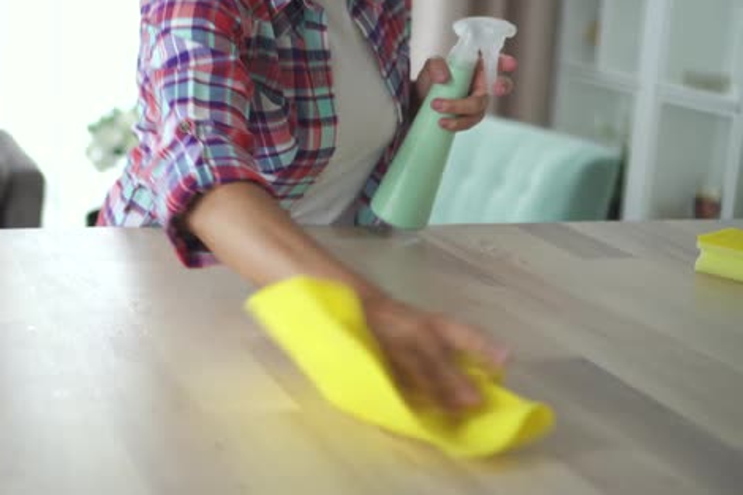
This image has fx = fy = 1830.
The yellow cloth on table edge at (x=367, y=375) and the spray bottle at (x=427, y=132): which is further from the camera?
The spray bottle
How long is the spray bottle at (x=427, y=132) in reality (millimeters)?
270 mm
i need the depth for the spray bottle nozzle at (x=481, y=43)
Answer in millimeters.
2110 mm
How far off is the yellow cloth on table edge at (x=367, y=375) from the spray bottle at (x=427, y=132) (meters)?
0.658 m
